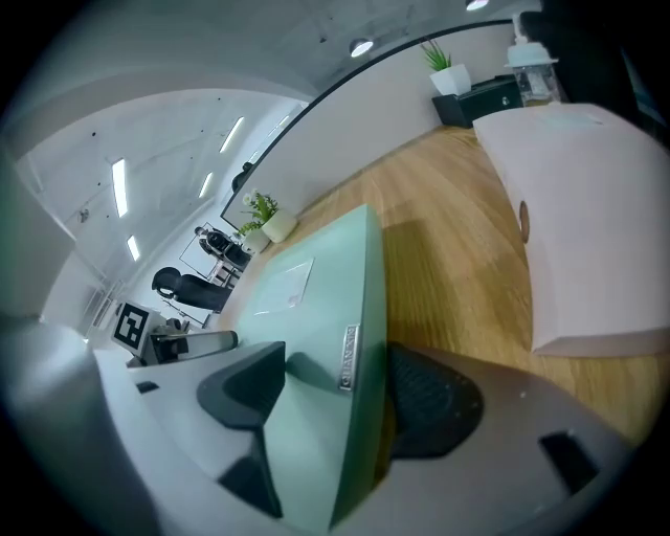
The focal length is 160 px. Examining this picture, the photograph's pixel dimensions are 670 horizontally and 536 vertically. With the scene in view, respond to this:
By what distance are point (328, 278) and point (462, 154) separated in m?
0.291

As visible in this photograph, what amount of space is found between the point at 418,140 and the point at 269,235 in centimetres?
51.7

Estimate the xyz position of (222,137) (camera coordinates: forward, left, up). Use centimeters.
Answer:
(301.4, 301.0, 340.0)

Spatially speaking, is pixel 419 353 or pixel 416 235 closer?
pixel 419 353

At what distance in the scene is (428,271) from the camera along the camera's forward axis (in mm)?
123

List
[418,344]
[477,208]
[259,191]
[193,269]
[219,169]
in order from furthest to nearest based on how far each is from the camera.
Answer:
[219,169], [193,269], [259,191], [477,208], [418,344]

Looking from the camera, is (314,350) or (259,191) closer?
(314,350)

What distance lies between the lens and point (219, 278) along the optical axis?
2.884 m

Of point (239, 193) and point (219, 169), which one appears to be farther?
point (219, 169)

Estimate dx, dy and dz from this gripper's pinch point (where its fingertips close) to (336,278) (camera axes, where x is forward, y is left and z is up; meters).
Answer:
(0.011, -0.008, 0.042)

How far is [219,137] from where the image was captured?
293.7 cm

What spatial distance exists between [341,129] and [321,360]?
1.743 ft

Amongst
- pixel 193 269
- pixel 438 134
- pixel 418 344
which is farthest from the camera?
pixel 193 269

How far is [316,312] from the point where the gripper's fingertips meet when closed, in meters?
0.019

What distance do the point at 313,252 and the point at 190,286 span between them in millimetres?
1070

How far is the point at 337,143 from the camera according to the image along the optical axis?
15.98 inches

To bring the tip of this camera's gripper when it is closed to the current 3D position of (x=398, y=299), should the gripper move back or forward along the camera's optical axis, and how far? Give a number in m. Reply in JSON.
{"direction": "forward", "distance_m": 0.020}

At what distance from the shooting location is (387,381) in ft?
0.261

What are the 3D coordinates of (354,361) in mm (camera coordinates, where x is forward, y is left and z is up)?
(75, -10, -51)

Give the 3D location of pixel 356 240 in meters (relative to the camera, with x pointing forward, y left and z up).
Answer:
(0.127, -0.018, 0.019)

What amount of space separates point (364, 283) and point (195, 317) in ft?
18.597

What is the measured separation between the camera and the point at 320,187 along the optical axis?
0.520 metres

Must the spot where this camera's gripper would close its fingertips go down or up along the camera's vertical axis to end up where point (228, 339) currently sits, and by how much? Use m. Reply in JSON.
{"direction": "down", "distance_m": 0.038}

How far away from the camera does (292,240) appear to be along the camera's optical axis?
42.8cm

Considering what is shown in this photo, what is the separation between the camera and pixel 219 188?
4.386m

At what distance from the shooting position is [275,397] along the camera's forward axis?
74mm

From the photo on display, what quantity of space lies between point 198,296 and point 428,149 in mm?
1326
